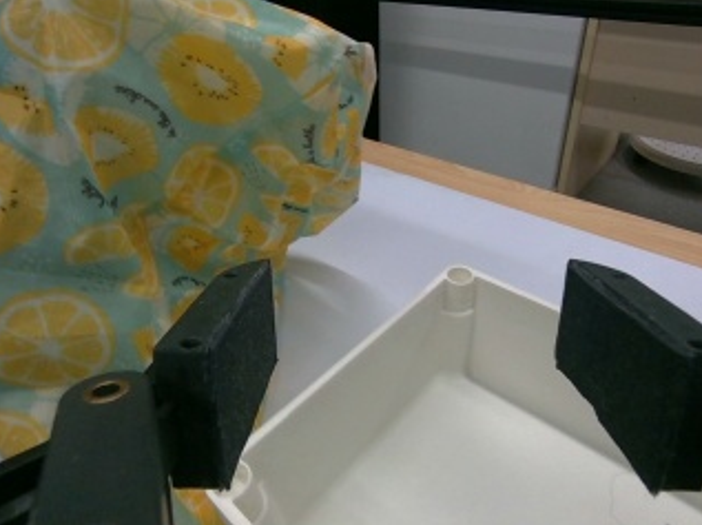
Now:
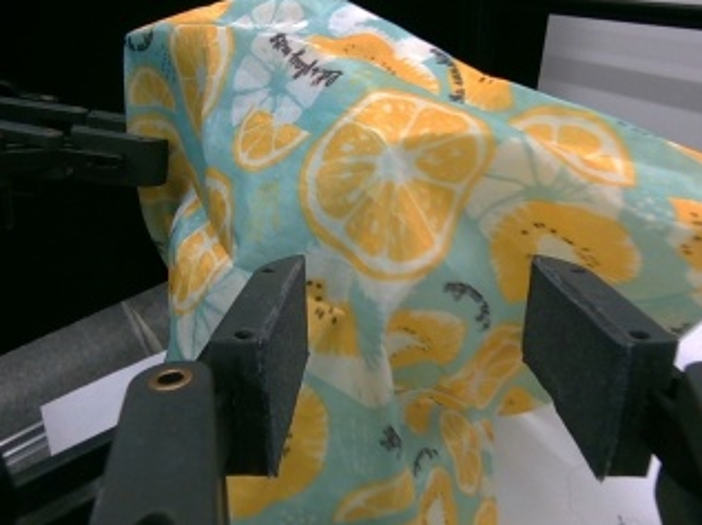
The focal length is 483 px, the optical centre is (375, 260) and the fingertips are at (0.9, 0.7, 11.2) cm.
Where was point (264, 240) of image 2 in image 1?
out of view
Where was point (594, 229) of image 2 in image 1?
[216, 51]
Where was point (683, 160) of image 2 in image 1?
[283, 16]
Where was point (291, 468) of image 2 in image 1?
[22, 218]
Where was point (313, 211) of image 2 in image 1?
[10, 37]
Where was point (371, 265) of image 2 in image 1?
[47, 64]
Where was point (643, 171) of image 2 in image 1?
[255, 21]
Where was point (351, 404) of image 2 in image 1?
[61, 171]
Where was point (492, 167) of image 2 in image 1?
[132, 8]
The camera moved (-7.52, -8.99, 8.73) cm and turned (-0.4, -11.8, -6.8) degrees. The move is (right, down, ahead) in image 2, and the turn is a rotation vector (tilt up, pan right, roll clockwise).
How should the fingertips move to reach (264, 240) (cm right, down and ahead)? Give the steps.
Match in image 1: out of view, so can't triangulate
Depth by eye ≈ 12.8 cm
Right of the camera = (x - centre x) * depth / focal length = (264 - 375) * 12.8 / 483 = -2.9 cm
Down from the camera = (y - centre y) * depth / focal length = (240 - 260) * 12.8 / 483 = -0.5 cm
From the fingertips = (right, down, depth) - fingertips = (-2.9, -0.5, 12.8) - (0.9, 0.7, 11.2) = (-3.8, -1.2, 1.6) cm
Would closing now pinch that exact spot? no
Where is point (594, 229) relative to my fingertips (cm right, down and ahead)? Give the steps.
Match in image 1: (216, 51)
Lens distortion: small
Corrected for the turn = (216, 51) rotated by (0.4, 11.8, 6.8) degrees = (345, 44)
Parallax in x = 345 - 594 = -249 px
Pixels from centre = 345 - 375 = -30 px
Depth = (focal length * move right - pixels from centre * move ahead) / parallax = (483 * (-7.52) - (-30) * 8.73) / (-249) = (-3632.16 - (-261.9)) / (-249) = -3370.26 / (-249) = 13.5 cm
Right of the camera = (x - centre x) * depth / focal length = (594 - 375) * 13.5 / 483 = 6.1 cm
Down from the camera = (y - centre y) * depth / focal length = (229 - 260) * 13.5 / 483 = -0.9 cm
From the fingertips = (right, down, depth) - fingertips = (6.1, -0.9, 13.5) - (0.9, 0.7, 11.2) = (5.2, -1.6, 2.3) cm
Would closing now pinch that exact spot? no
